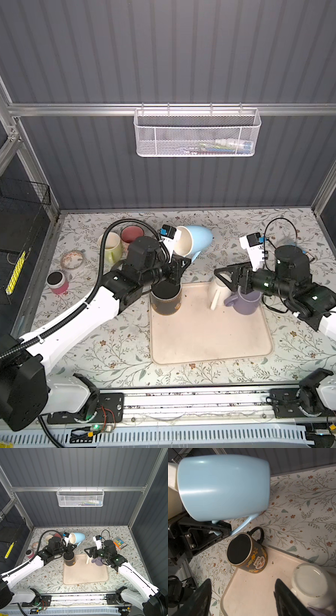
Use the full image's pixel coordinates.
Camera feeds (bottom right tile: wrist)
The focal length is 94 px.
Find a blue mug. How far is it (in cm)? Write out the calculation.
Pixel: (222, 487)
Opposite edges: (180, 495), (269, 495)
Size in pixels = 269 - 180 = 89 px
Physical size ~ 9.8 cm
Depth = focal length * physical size / size in pixels = 94 * 9.8 / 89 = 10.4 cm
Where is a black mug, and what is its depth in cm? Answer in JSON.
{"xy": [244, 552], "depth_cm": 27.4}
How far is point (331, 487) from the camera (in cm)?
33.4
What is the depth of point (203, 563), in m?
0.551
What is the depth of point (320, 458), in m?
0.408
